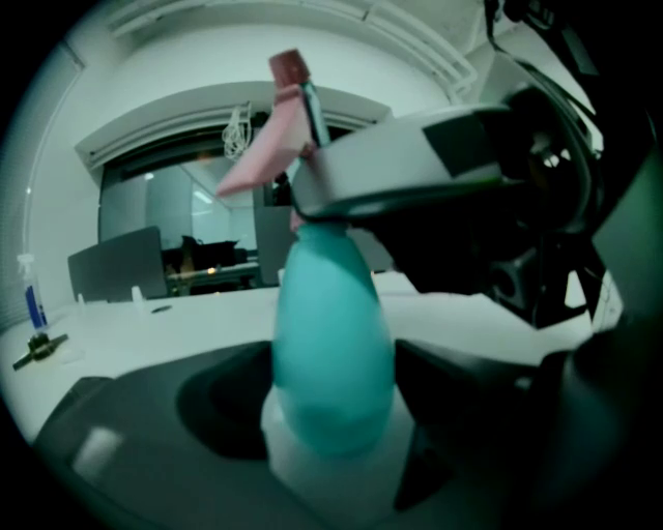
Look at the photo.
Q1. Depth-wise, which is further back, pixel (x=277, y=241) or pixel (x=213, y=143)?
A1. I think pixel (x=213, y=143).

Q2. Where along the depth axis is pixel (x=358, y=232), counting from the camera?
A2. Pixel (x=358, y=232) sits about 518 millimetres away.

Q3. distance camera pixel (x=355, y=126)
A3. It's about 829 millimetres away.

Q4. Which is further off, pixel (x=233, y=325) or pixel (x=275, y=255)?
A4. I'd go with pixel (x=275, y=255).

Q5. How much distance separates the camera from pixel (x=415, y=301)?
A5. 287 millimetres.

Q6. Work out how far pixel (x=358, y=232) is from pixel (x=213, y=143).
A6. My estimate is 1269 millimetres.

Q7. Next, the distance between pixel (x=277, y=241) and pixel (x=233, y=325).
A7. Approximately 277 millimetres.

